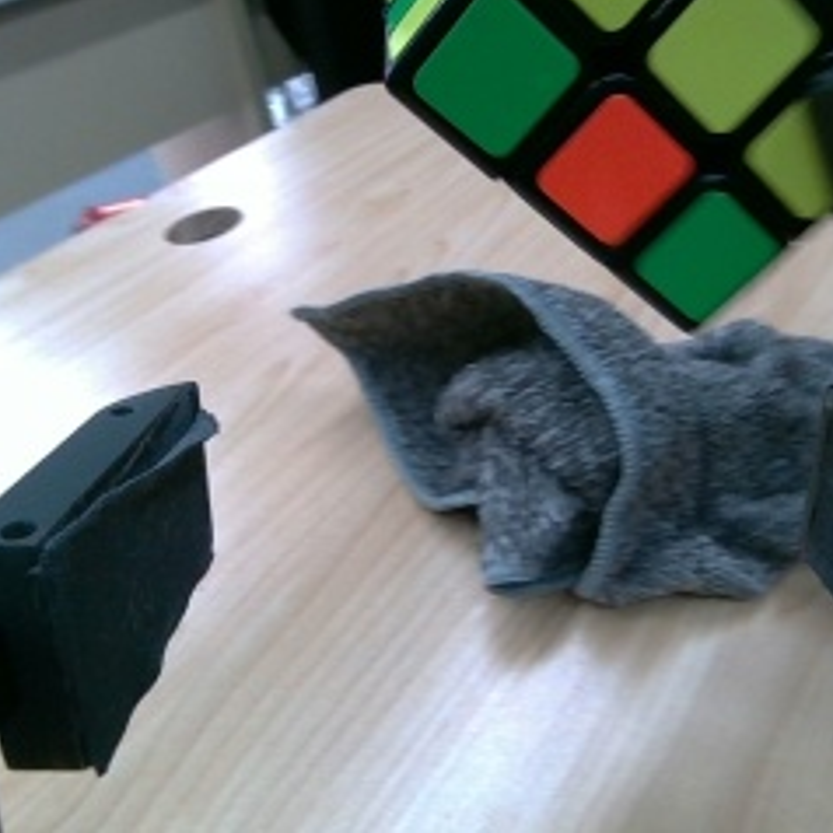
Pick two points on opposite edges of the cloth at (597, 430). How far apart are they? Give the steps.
Physical size ≈ 7.8 cm
Endpoints: (567, 590), (621, 311)
Size in pixels = √((621 - 567)² + (590 - 311)²) = 284 px
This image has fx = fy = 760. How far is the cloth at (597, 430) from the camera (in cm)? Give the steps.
Depth = focal length · physical size / size in pixels = 760 · 7.8 / 284 = 20.9 cm
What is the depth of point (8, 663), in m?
0.070
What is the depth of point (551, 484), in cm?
21.2
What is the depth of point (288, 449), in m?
0.291
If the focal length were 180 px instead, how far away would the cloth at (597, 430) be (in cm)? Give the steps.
Depth = focal length · physical size / size in pixels = 180 · 7.8 / 284 = 4.9 cm
